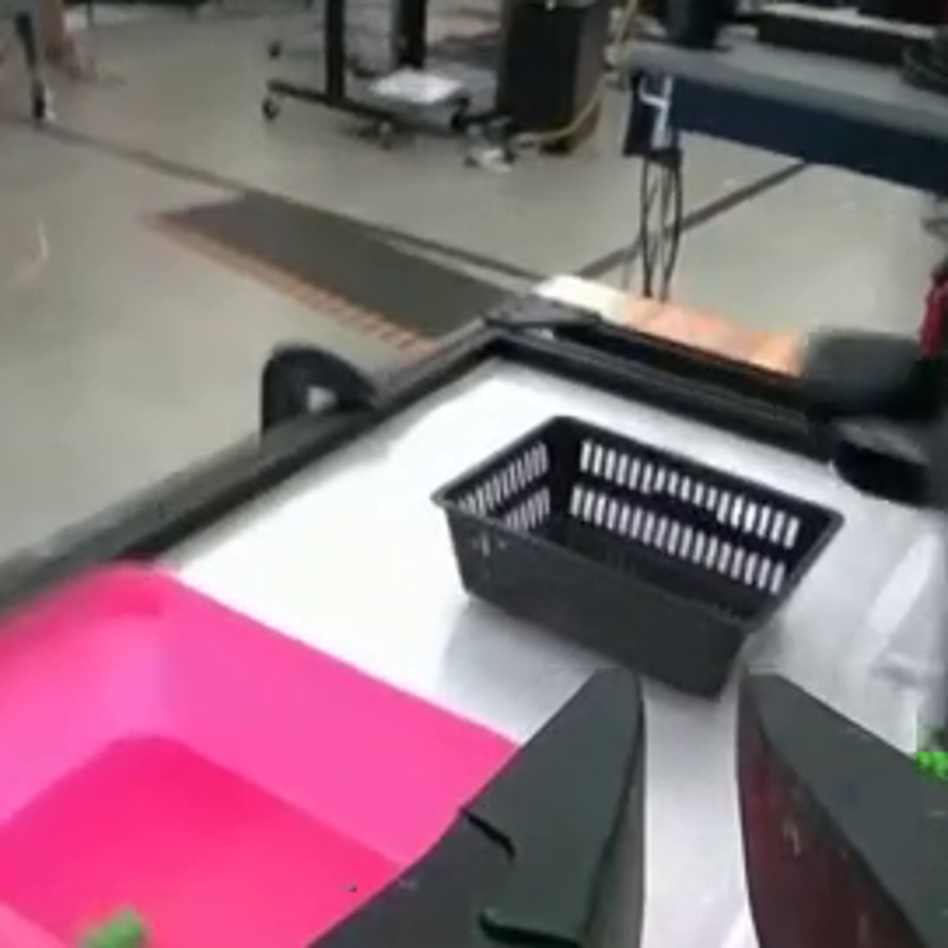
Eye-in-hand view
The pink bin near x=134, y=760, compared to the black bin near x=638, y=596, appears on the left side in the image.
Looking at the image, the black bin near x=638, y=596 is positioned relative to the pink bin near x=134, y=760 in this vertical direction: up.
